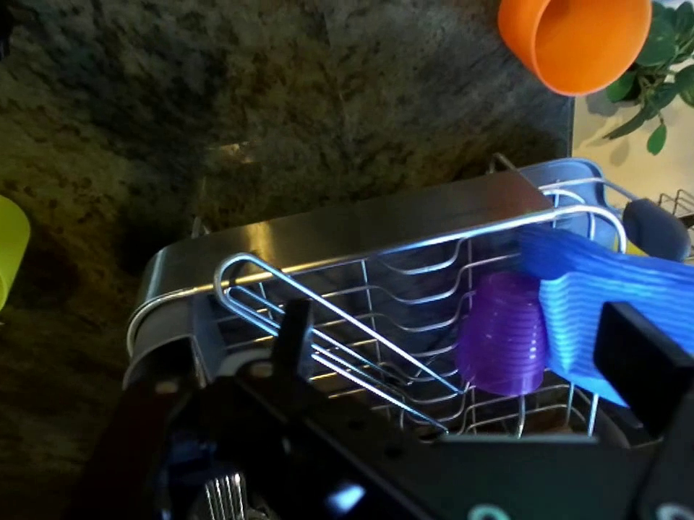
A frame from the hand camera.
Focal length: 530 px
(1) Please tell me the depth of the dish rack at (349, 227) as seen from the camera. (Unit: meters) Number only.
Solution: 0.367
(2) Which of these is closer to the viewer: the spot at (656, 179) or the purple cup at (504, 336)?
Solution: purple cup at (504, 336)
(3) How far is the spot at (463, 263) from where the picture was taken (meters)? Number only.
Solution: 0.444
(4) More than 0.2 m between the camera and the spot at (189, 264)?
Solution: yes
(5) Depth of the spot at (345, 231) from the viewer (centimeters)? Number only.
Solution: 36.4
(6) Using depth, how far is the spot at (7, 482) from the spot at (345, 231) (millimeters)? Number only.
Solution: 500
